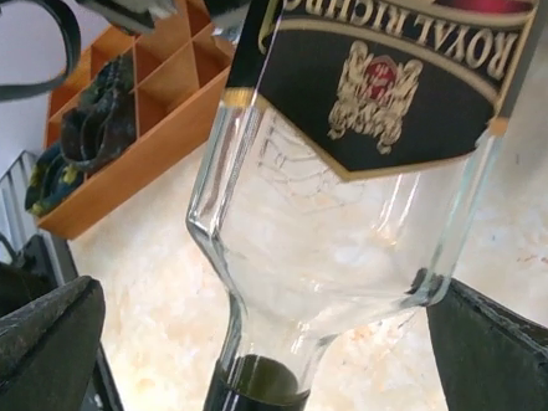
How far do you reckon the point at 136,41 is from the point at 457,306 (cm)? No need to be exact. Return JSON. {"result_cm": 60}
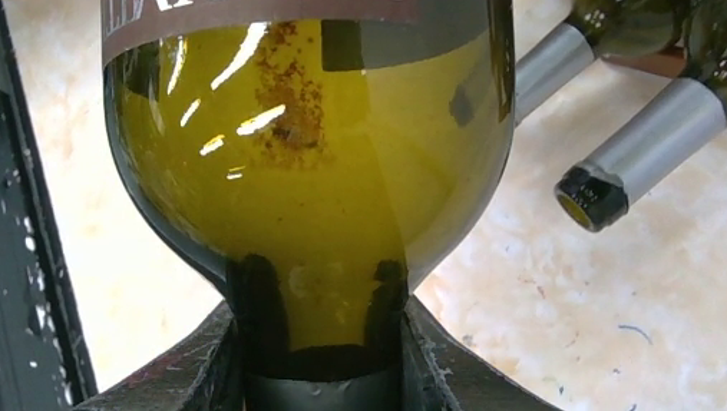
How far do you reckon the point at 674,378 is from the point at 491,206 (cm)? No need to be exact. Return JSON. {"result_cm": 15}
